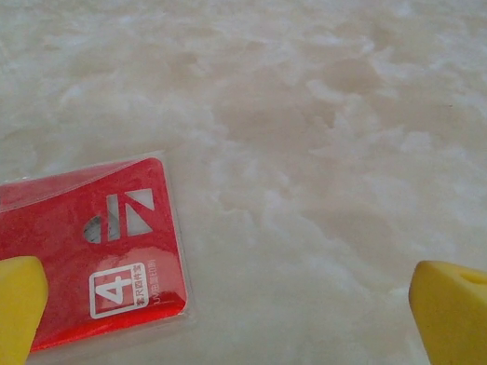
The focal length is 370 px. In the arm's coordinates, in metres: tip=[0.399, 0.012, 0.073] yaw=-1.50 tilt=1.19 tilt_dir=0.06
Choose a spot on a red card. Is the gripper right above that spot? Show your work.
Red card: at (98, 227)
Going straight down, the gripper lands at: (222, 341)
Gap right in the image ≈ -0.055 m
Gap up in the image ≈ 0.044 m
Image right, in the arm's axes = (cos(yaw), sin(yaw)) = (cos(-1.50), sin(-1.50)) = (0.071, -0.997)
Image up, in the arm's axes = (-sin(yaw), cos(yaw)) = (0.997, 0.071)
Move = gap right × image right + gap up × image up = -0.055 × (0.071, -0.997) + 0.044 × (0.997, 0.071) = (0.040, 0.058) m
Target = tip + move = (0.399, 0.012) + (0.040, 0.058) = (0.439, 0.070) m
Length of the move = √(0.040² + 0.058²) = 0.070 m
Lined up (within 0.02 m)? 0.070 ≥ 0.02, so no
